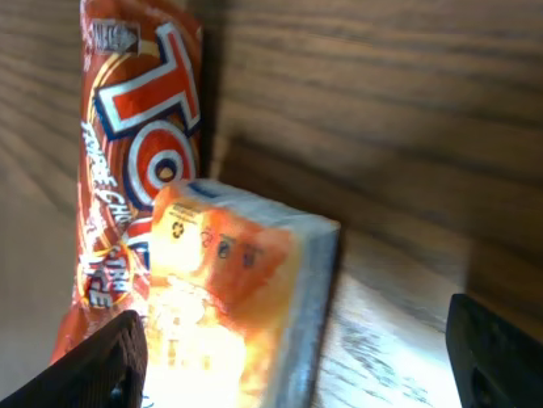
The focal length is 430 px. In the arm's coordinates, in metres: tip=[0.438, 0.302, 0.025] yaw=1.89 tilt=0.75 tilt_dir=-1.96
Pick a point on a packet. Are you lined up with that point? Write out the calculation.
Packet: pixel (140, 36)
Where the gripper would land if it went straight down: (349, 310)
Offset right in the picture ≈ -0.045 m
Offset up in the picture ≈ 0.077 m
Picture right, in the arm's axes = (cos(yaw), sin(yaw)) = (cos(1.89), sin(1.89)) = (-0.314, 0.949)
Picture up, in the arm's axes = (-sin(yaw), cos(yaw)) = (-0.949, -0.314)
Move = offset right × picture right + offset up × picture up = -0.045 × (-0.314, 0.949) + 0.077 × (-0.949, -0.314) = (-0.059, -0.067) m
New position = tip + move = (0.438, 0.302) + (-0.059, -0.067) = (0.379, 0.235) m
Length of the move = √((-0.059)² + (-0.067)²) = 0.089 m
Lined up (within 0.02 m)? 0.089 ≥ 0.02, so no
